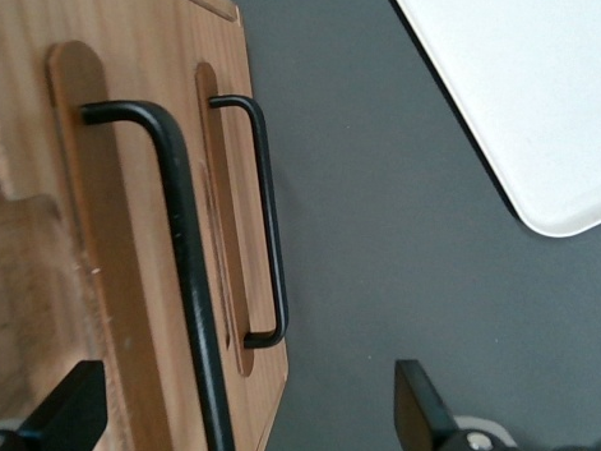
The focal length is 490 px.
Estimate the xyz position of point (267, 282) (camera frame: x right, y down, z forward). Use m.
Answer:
(-0.028, 0.047, 0.407)

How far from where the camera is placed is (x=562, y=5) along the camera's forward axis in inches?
14.77

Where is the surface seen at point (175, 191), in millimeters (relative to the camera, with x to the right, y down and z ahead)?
(-41, -11, 160)

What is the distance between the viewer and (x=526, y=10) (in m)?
0.379

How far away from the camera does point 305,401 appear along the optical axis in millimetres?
500

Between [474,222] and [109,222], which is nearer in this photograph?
[109,222]

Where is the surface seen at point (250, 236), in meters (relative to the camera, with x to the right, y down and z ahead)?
(-0.038, 0.008, 0.368)

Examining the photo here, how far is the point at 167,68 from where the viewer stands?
0.242 metres

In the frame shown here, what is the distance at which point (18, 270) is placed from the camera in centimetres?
13.5

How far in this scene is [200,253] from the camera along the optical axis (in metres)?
0.169

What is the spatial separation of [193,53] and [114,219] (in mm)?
149

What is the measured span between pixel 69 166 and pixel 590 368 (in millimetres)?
462

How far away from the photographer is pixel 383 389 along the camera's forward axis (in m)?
0.484

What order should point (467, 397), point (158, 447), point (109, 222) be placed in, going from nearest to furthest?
1. point (109, 222)
2. point (158, 447)
3. point (467, 397)

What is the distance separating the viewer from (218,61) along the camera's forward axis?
13.05 inches

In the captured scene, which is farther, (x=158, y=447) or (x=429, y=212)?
(x=429, y=212)

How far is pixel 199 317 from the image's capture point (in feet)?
0.547

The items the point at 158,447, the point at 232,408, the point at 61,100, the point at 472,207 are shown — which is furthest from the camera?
the point at 472,207

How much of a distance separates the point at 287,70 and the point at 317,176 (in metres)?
0.096

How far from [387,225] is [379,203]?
0.021m

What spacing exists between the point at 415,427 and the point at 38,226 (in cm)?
11.8

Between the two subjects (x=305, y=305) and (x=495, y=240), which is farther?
(x=305, y=305)

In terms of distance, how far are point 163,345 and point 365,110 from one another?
283 mm
